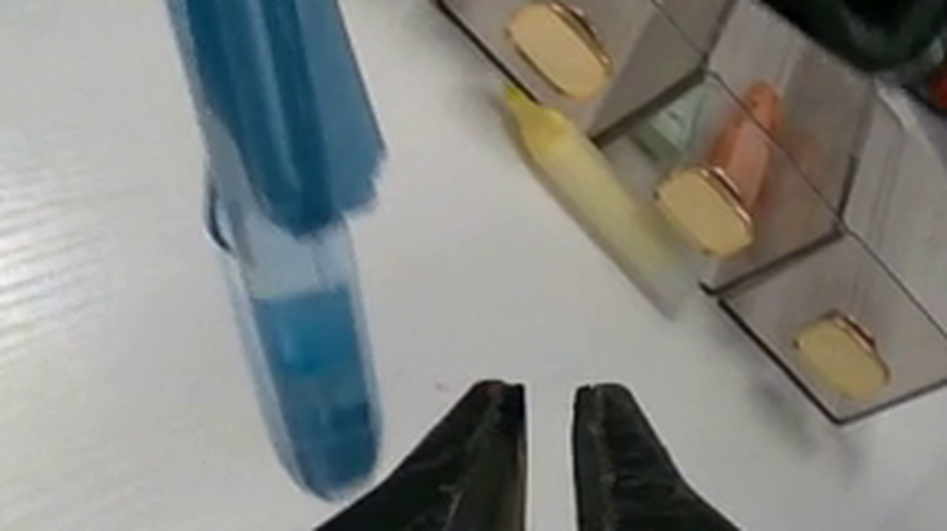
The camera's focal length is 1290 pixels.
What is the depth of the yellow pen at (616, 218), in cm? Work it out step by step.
True span ≈ 9.7 cm
Edge pixels: (506, 93), (682, 292)
Span in the image = sqrt((682 - 506)^2 + (292 - 93)^2) = 266 px
Distance = focal length * true span / span in the image = 1290 * 9.7 / 266 = 47.0 cm
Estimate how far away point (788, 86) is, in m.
0.597
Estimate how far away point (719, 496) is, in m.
0.455
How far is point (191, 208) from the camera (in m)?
0.349
